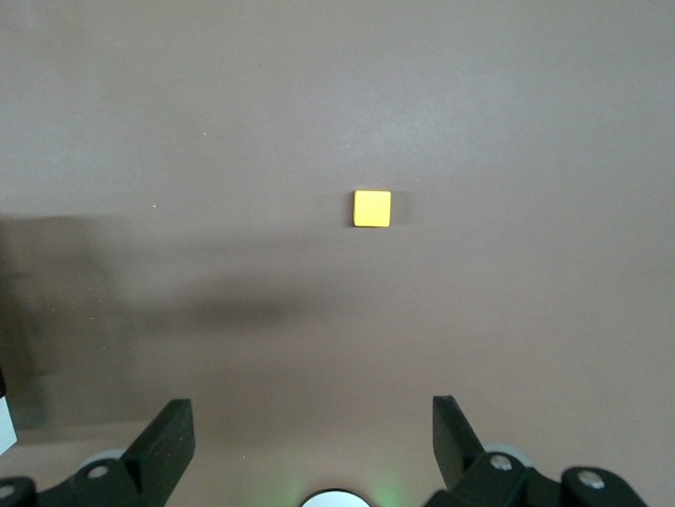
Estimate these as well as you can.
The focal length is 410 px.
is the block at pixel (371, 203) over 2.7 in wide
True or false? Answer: False.
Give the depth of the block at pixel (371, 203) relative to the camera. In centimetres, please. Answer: 59.1
